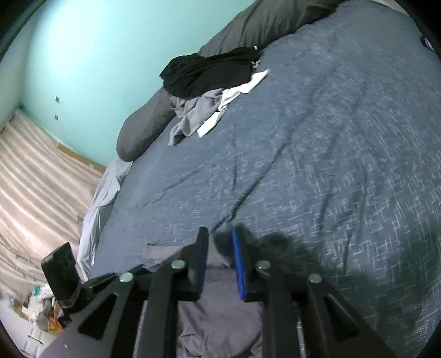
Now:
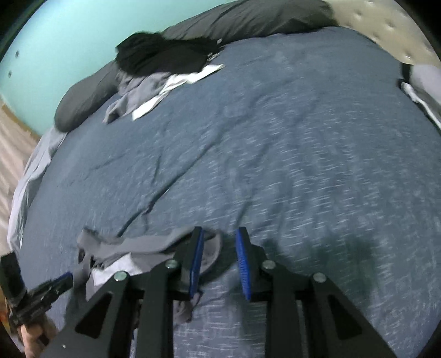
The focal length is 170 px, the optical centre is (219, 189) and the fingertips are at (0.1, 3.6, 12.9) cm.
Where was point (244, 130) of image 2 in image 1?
[309, 126]
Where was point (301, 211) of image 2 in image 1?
[377, 195]
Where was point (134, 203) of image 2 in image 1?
[217, 213]
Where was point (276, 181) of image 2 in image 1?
[350, 169]
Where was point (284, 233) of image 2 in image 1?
[366, 220]
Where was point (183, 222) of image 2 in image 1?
[268, 223]
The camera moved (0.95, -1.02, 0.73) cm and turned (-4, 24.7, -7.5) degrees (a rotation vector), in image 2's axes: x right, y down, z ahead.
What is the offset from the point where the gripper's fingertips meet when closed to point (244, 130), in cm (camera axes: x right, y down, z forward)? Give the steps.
Match in image 1: (309, 126)
Lens distortion: too large to triangulate
Depth ~ 23.9 cm
Right of the camera ~ 3.6 cm
Down from the camera ~ -8.8 cm
Offset = (right, down, depth) - fingertips = (3.6, -8.8, 23.9) - (0.1, 3.6, 12.9) = (3.5, -12.4, 11.0) cm
Would closing now pinch that exact spot? no
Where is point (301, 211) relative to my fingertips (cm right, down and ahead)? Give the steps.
Match in image 1: (377, 195)
Lens distortion: too large to triangulate
Depth ~ 15.9 cm
Right of the camera ~ 8.3 cm
Down from the camera ~ 2.2 cm
Offset = (right, down, depth) - fingertips = (8.3, 2.2, 15.9) - (0.1, 3.6, 12.9) = (8.2, -1.4, 3.0) cm
Would closing now pinch that exact spot? no
